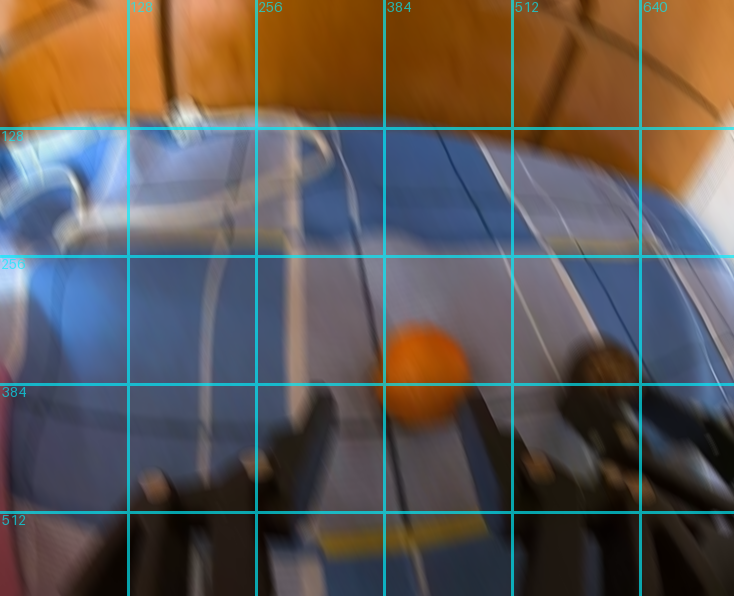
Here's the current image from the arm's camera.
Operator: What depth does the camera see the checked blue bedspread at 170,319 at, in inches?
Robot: 5.8
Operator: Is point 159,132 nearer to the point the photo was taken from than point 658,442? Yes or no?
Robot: no
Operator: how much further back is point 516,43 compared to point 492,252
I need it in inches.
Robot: 1.7
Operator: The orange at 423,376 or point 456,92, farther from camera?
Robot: point 456,92
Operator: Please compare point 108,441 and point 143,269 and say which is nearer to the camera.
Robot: point 108,441
